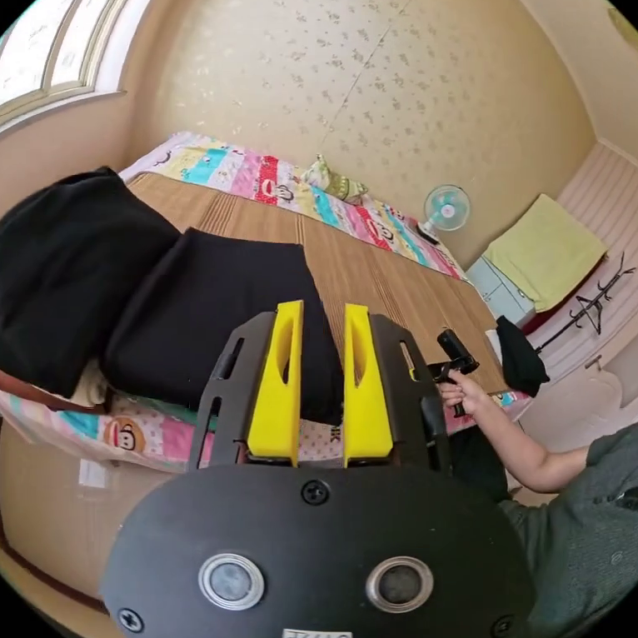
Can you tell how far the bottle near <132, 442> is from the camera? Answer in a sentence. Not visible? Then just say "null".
null
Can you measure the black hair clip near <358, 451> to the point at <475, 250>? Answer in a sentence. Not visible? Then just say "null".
null
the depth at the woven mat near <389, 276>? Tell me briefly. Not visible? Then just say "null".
Depth: 1.11 m.
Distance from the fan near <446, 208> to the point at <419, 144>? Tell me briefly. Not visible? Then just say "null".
About 0.57 m.
